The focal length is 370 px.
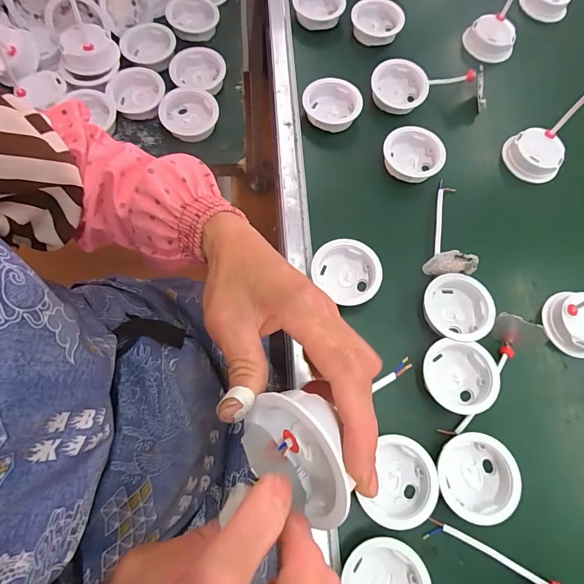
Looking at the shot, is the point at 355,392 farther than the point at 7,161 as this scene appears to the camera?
No

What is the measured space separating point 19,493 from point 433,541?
12.90 inches

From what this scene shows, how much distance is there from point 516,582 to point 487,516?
0.213 feet

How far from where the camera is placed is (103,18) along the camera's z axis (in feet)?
1.598

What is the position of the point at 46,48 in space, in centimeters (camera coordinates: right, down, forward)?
(-31.8, -31.6, 48.2)

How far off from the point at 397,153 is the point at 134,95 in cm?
35.0

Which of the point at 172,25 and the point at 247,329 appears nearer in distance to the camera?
the point at 247,329

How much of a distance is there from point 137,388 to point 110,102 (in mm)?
353

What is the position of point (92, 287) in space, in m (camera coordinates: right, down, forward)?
(-0.241, -0.005, 0.450)

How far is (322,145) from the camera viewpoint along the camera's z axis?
1.576ft

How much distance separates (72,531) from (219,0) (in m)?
0.675

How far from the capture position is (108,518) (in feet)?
1.187

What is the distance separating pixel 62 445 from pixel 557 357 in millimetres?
466

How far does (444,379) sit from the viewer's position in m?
0.376

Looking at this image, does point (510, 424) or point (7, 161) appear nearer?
point (7, 161)

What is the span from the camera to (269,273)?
0.215 metres

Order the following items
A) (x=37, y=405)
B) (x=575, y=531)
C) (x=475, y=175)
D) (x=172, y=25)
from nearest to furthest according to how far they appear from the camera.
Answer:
(x=37, y=405) → (x=575, y=531) → (x=172, y=25) → (x=475, y=175)

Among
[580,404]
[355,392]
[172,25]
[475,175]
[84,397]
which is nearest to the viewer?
[355,392]

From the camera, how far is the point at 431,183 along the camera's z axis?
456 mm

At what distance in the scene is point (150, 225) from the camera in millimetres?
277

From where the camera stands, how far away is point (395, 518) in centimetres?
31.8

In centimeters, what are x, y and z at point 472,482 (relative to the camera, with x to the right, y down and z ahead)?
(16.7, 17.7, 34.5)

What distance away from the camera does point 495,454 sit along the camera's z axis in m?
0.345
